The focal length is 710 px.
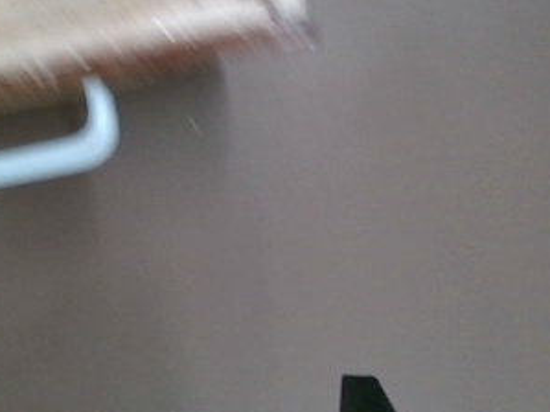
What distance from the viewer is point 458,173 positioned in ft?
1.521

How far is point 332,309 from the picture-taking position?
0.467 meters

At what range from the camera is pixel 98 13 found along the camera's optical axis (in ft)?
0.986

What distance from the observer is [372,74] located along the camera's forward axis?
0.444 meters

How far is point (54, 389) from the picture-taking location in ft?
1.468

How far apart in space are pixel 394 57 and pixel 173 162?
5.93 inches

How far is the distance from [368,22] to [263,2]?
0.176 metres

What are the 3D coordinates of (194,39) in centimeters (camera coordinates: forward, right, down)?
(24.9, -2.9, -5.9)

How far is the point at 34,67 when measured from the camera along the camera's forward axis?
0.788ft

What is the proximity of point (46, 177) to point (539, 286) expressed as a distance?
1.050ft

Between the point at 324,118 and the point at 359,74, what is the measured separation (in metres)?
0.035

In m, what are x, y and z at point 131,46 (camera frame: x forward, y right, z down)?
(0.244, -0.051, -0.056)

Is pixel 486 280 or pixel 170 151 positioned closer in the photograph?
pixel 170 151

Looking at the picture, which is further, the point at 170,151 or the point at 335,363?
the point at 335,363

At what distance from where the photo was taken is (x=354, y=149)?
0.451 meters

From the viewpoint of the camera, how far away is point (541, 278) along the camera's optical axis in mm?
485

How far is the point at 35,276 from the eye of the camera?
0.434 meters

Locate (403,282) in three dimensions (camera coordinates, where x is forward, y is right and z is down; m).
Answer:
(0.471, 0.080, 0.047)

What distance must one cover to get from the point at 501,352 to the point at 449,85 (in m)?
0.176

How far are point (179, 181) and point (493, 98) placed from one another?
0.665ft

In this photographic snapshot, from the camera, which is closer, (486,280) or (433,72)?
(433,72)
